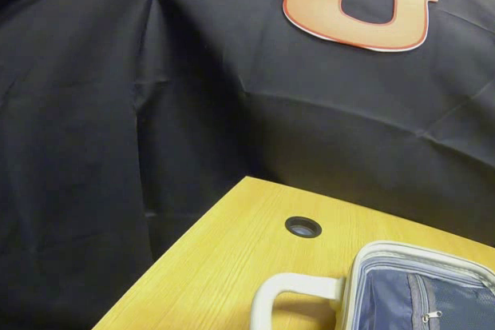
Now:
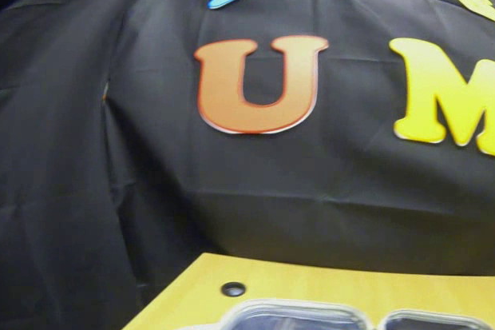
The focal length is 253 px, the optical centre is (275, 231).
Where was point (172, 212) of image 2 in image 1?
[215, 121]
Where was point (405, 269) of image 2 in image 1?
[475, 237]
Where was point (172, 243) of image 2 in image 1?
[203, 161]
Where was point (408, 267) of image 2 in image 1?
[479, 235]
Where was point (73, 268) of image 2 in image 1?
[58, 188]
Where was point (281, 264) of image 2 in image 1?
[351, 206]
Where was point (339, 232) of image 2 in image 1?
[429, 179]
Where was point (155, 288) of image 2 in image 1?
[165, 223]
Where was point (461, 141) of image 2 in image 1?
out of view
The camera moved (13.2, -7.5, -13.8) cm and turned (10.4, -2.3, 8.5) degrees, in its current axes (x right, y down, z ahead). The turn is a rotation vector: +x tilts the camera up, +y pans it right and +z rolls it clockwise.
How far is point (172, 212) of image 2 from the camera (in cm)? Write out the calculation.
In image 1: (215, 121)
Lens distortion: too large to triangulate
Depth ≈ 57.1 cm
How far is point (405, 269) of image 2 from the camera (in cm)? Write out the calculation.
In image 1: (475, 237)
Lens distortion: too large to triangulate
Depth ≈ 51.6 cm
